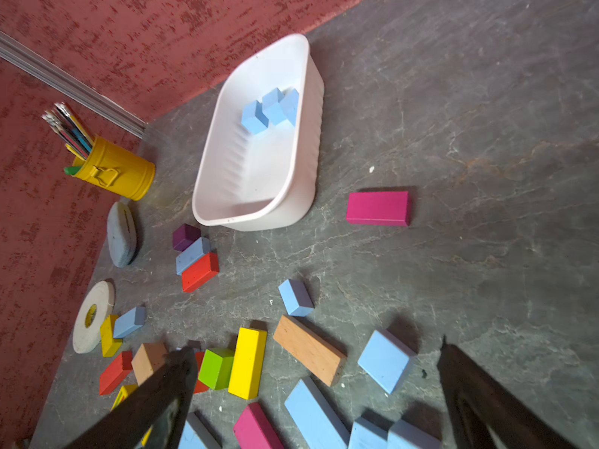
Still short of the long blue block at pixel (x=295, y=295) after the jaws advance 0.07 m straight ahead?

yep

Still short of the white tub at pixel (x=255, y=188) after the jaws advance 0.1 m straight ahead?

yep

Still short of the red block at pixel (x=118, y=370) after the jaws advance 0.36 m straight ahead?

nope

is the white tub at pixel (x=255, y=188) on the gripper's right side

nope

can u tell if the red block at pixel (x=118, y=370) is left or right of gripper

left

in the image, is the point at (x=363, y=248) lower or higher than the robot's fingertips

higher

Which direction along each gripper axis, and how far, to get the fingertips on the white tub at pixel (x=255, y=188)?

left: 0.090 m, then down: 0.039 m, then forward: 0.289 m

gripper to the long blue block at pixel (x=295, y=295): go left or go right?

left

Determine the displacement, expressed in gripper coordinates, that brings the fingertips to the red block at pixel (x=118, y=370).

left: 0.301 m, then down: 0.274 m, then forward: 0.182 m

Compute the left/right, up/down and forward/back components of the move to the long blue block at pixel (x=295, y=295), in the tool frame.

left: 0.020 m, then down: 0.085 m, then forward: 0.128 m

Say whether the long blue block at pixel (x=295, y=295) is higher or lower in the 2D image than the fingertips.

higher

